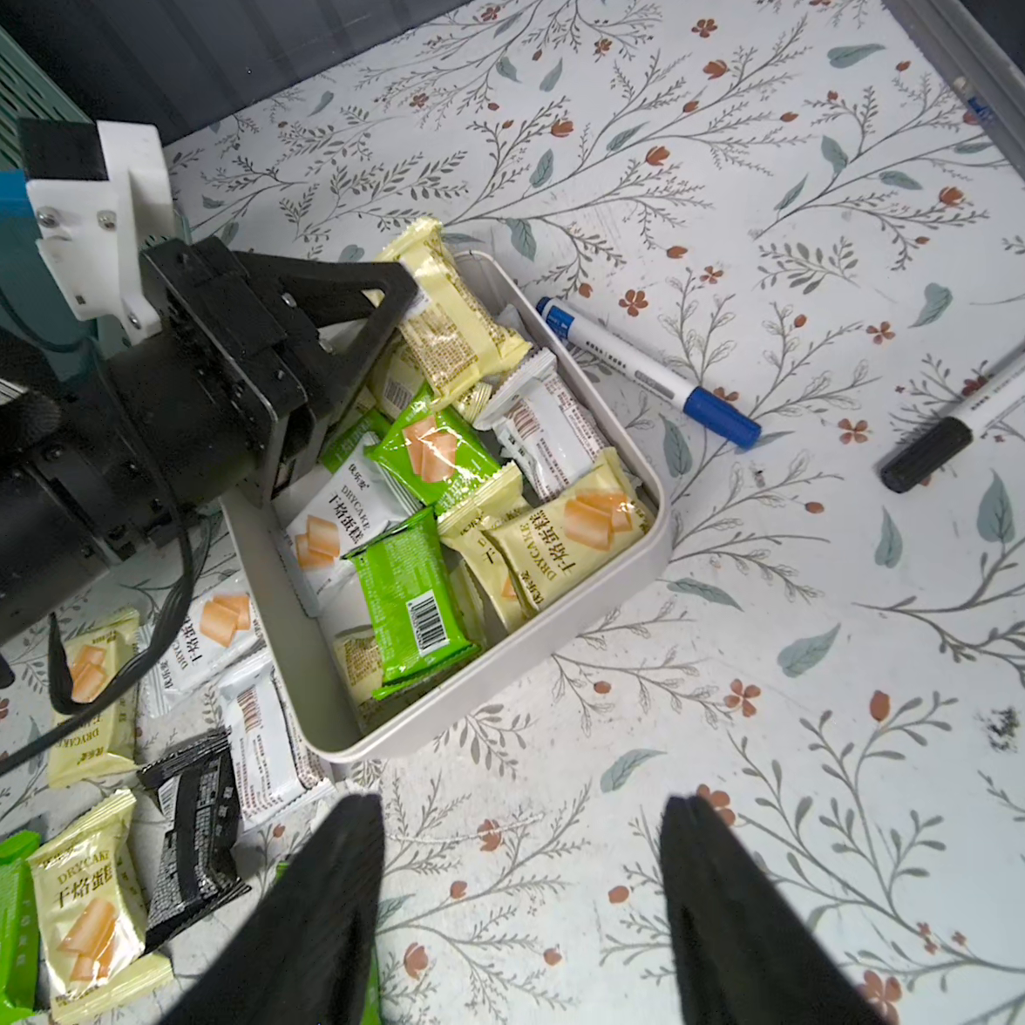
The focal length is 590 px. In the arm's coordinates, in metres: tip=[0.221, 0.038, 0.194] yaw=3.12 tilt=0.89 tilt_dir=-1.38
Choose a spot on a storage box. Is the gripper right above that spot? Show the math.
Storage box: pixel (463, 689)
Spot straight below the gripper: (635, 785)
Gap right in the image ≈ -0.068 m
Gap up in the image ≈ 0.035 m
Image right, in the arm's axes = (cos(yaw), sin(yaw)) = (cos(3.12), sin(3.12)) = (-1.000, 0.022)
Image up, in the arm's axes = (-sin(yaw), cos(yaw)) = (-0.022, -1.000)
Move = gap right · image right + gap up · image up = -0.068 · (-1.000, 0.022) + 0.035 · (-0.022, -1.000) = (0.067, -0.036) m
New position = tip + move = (0.221, 0.038) + (0.067, -0.036) = (0.288, 0.002) m
Length of the move = √(0.067² + (-0.036)²) = 0.076 m
Lined up (within 0.02 m)? 0.076 ≥ 0.02, so no
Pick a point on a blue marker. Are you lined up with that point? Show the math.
Blue marker: pixel (650, 369)
Spot straight below the gripper: (635, 785)
Gap right in the image ≈ 0.021 m
Gap up in the image ≈ 0.187 m
Image right, in the arm's axes = (cos(yaw), sin(yaw)) = (cos(3.12), sin(3.12)) = (-1.000, 0.022)
Image up, in the arm's axes = (-sin(yaw), cos(yaw)) = (-0.022, -1.000)
Move = gap right · image right + gap up · image up = 0.021 · (-1.000, 0.022) + 0.187 · (-0.022, -1.000) = (-0.025, -0.187) m
New position = tip + move = (0.221, 0.038) + (-0.025, -0.187) = (0.196, -0.149) m
Length of the move = √((-0.025)² + (-0.187)²) = 0.189 m
Lined up (within 0.02 m)? 0.189 ≥ 0.02, so no
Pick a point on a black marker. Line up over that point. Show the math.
Black marker: pixel (1012, 395)
Spot straight below the gripper: (635, 785)
Gap right in the image ≈ 0.178 m
Gap up in the image ≈ 0.151 m
Image right, in the arm's axes = (cos(yaw), sin(yaw)) = (cos(3.12), sin(3.12)) = (-1.000, 0.022)
Image up, in the arm's axes = (-sin(yaw), cos(yaw)) = (-0.022, -1.000)
Move = gap right · image right + gap up · image up = 0.178 · (-1.000, 0.022) + 0.151 · (-0.022, -1.000) = (-0.181, -0.147) m
New position = tip + move = (0.221, 0.038) + (-0.181, -0.147) = (0.040, -0.109) m
Length of the move = √((-0.181)² + (-0.147)²) = 0.233 m
Already lined up (within 0.02 m)? 0.233 ≥ 0.02, so no
